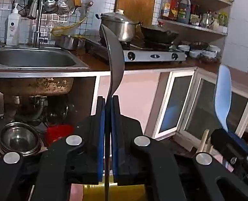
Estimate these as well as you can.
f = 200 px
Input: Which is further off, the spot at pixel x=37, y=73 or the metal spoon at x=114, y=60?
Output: The spot at pixel x=37, y=73
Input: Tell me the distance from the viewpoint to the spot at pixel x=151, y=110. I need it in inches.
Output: 60.6 in
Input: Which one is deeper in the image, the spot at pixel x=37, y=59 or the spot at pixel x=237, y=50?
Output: The spot at pixel x=237, y=50
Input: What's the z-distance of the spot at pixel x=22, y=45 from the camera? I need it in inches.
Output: 46.1 in
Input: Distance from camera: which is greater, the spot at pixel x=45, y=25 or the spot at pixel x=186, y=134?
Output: The spot at pixel x=186, y=134
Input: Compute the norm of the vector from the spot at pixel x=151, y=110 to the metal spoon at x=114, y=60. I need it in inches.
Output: 56.0 in
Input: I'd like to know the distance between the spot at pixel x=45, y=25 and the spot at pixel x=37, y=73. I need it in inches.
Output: 23.0 in
